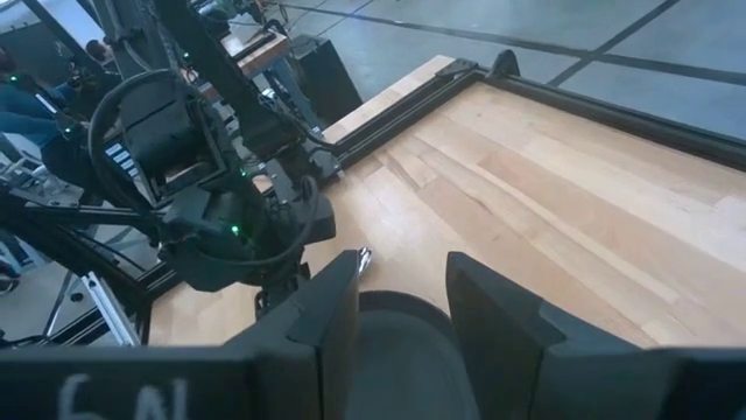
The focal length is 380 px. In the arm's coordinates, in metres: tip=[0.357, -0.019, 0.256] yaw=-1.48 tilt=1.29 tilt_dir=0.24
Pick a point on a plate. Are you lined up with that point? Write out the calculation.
Plate: at (396, 338)
Going straight down, the gripper lands: below the picture
Gap right in the picture ≈ -0.107 m
Gap up in the picture ≈ 0.146 m
Picture right, in the arm's axes = (cos(yaw), sin(yaw)) = (cos(-1.48), sin(-1.48)) = (0.091, -0.996)
Picture up, in the arm's axes = (-sin(yaw), cos(yaw)) = (0.996, 0.091)
Move = gap right × picture right + gap up × picture up = -0.107 × (0.091, -0.996) + 0.146 × (0.996, 0.091) = (0.136, 0.120) m
Target = tip + move = (0.357, -0.019) + (0.136, 0.120) = (0.493, 0.101) m
Length of the move = √(0.136² + 0.120²) = 0.181 m
Lined up (within 0.02 m)? 0.181 ≥ 0.02, so no
